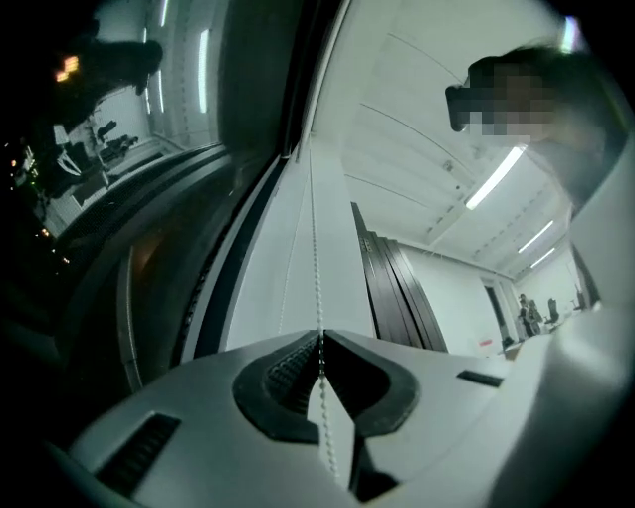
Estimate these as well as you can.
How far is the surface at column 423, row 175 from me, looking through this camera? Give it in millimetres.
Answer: 1405 mm
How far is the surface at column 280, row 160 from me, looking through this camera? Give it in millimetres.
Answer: 485 mm
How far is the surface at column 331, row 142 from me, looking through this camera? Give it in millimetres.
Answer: 1000 mm
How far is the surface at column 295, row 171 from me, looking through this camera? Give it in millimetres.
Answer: 534 mm
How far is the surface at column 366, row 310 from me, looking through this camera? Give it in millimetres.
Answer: 278 mm
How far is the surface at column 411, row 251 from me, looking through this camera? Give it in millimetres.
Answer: 2195 mm
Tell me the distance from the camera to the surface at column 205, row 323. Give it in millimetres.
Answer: 166 mm
